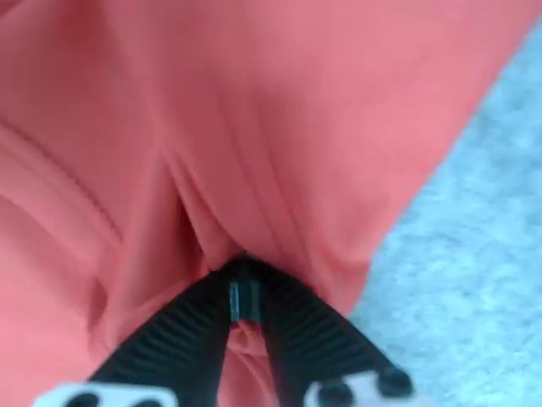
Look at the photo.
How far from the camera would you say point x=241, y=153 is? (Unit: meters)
Approx. 0.104 meters.
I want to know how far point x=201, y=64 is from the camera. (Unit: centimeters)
Approx. 9.3 centimeters.
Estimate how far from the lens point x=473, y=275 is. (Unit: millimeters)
Approx. 138 millimeters.
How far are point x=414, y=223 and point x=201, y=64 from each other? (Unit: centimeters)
Approx. 8.2 centimeters.
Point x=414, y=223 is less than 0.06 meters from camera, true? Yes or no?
No.
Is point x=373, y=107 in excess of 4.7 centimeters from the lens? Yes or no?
Yes.
